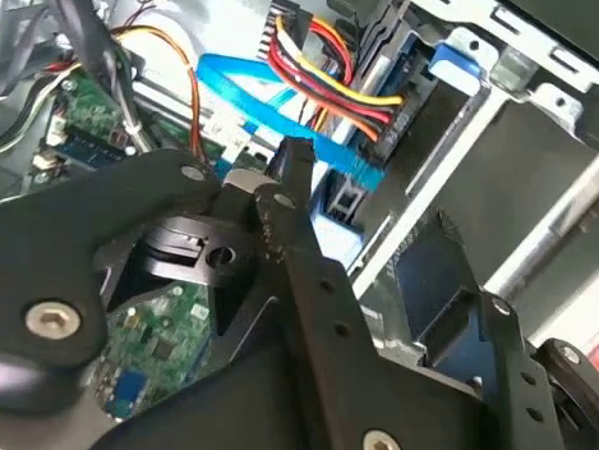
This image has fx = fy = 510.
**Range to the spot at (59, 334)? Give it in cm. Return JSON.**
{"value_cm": 6.3}

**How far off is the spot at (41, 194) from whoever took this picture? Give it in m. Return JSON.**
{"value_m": 0.082}

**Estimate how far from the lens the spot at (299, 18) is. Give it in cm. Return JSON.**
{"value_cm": 18.2}

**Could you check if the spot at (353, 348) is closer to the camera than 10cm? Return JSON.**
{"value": true}

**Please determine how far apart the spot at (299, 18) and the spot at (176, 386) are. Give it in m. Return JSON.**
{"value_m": 0.351}

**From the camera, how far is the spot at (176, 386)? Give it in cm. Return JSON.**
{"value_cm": 44.1}

